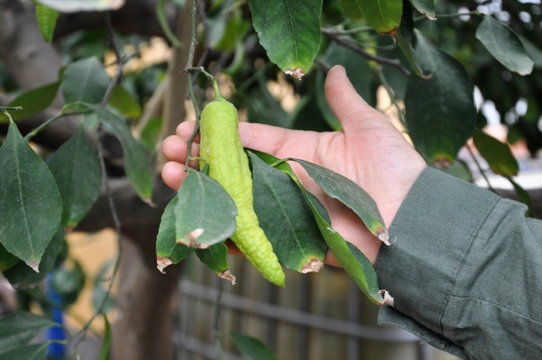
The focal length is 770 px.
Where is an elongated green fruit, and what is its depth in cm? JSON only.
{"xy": [236, 183], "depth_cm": 46.3}
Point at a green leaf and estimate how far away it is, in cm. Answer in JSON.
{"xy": [439, 105], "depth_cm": 60.4}
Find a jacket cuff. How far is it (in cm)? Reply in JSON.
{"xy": [430, 252], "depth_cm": 52.1}
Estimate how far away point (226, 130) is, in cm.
47.0
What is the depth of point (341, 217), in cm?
55.1
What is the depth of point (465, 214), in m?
0.526
